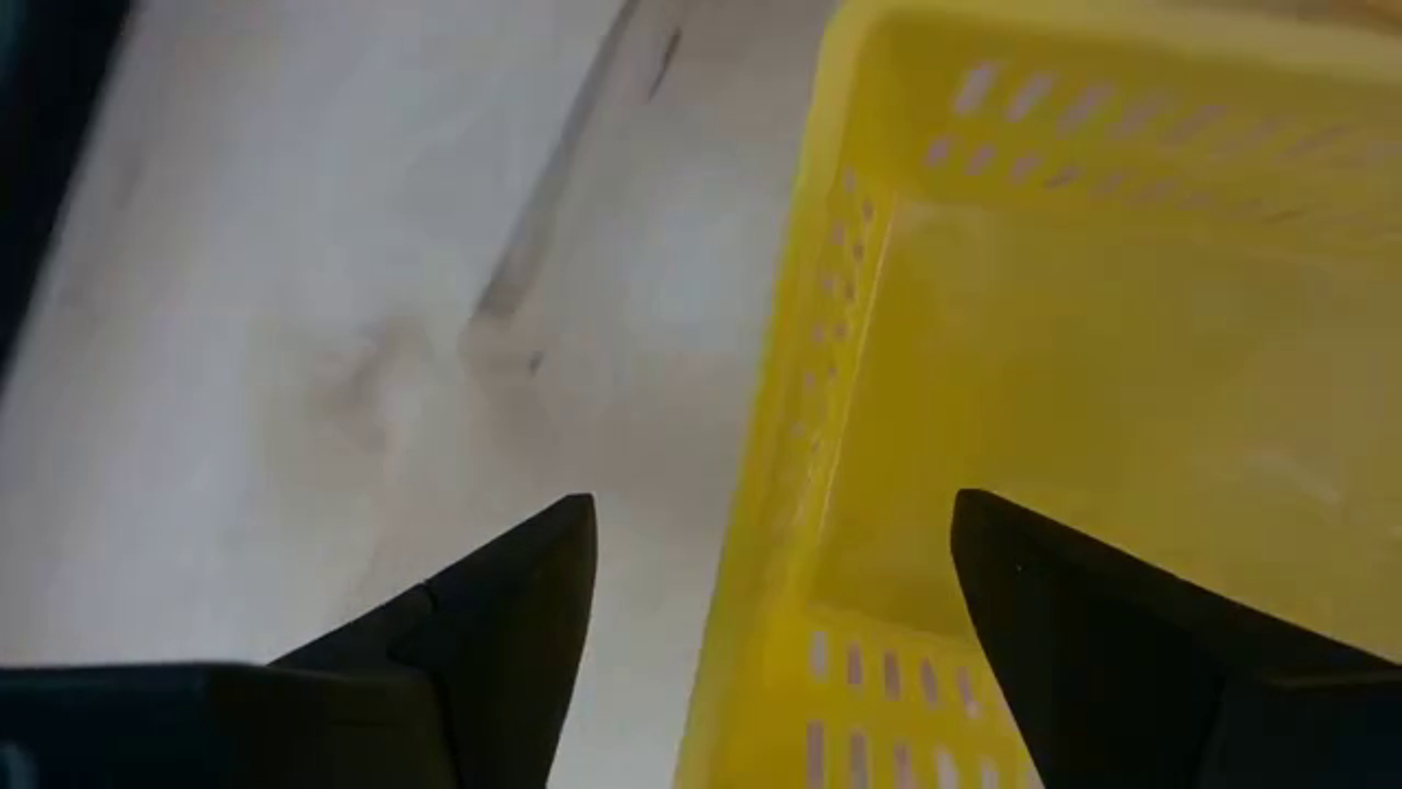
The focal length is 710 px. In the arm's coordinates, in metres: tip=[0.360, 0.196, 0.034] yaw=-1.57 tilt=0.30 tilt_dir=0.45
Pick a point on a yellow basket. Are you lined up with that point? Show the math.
Yellow basket: at (1087, 327)
Where the gripper would land: (781, 476)
Offset right in the image ≈ 0.059 m
Offset up in the image ≈ 0.031 m
Image right, in the arm's axes = (cos(yaw), sin(yaw)) = (cos(-1.57), sin(-1.57)) = (0.001, -1.000)
Image up, in the arm's axes = (-sin(yaw), cos(yaw)) = (1.000, 0.001)
Move = offset right · image right + offset up · image up = 0.059 · (0.001, -1.000) + 0.031 · (1.000, 0.001) = (0.031, -0.059) m
Goal = tip + move = (0.360, 0.196) + (0.031, -0.059) = (0.391, 0.137) m
Length of the move = √(0.031² + (-0.059)²) = 0.067 m
Lined up (within 0.02 m)? 0.067 ≥ 0.02, so no
